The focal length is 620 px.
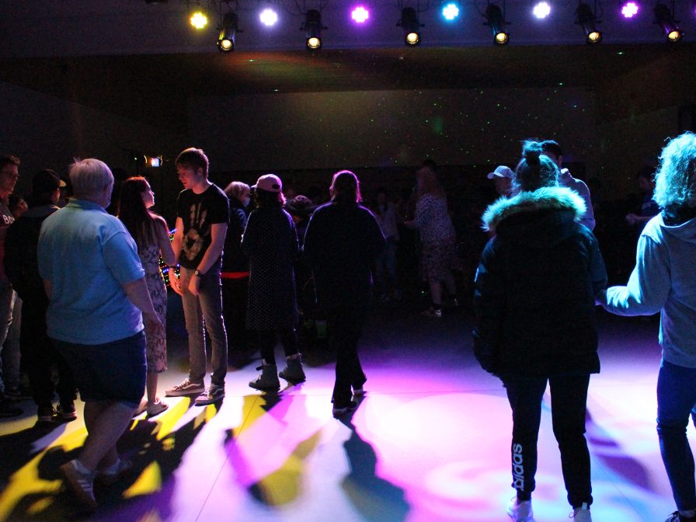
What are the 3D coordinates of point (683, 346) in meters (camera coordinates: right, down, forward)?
(1.14, 0.29, 2.10)

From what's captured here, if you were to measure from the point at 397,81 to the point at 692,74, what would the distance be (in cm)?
457

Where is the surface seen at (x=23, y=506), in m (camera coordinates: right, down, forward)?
(-1.41, 1.07, 2.74)

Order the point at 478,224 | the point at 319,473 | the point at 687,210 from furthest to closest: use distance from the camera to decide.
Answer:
1. the point at 478,224
2. the point at 319,473
3. the point at 687,210

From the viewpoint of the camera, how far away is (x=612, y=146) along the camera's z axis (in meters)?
11.4

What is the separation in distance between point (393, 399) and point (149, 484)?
5.35 feet

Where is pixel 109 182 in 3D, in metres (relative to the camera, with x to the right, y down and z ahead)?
(-1.06, -0.35, 2.73)

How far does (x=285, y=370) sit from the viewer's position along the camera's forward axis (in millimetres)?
4442

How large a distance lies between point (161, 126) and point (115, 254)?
33.5ft

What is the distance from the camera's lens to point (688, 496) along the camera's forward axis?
2.21 meters

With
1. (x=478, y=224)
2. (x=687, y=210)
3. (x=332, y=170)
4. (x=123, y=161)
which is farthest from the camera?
(x=332, y=170)

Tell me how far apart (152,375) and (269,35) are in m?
4.26

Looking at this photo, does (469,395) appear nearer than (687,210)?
No

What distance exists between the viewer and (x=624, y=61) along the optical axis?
379 inches

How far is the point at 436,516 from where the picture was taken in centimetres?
252

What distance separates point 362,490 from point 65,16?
6.19m

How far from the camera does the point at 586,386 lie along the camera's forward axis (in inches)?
86.3

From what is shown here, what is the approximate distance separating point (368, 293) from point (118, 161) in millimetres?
7253

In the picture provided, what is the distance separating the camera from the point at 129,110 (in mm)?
10088

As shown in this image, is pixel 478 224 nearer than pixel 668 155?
No

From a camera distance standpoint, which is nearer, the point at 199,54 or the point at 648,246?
the point at 648,246

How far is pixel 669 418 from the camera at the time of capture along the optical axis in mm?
2197

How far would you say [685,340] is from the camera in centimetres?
210
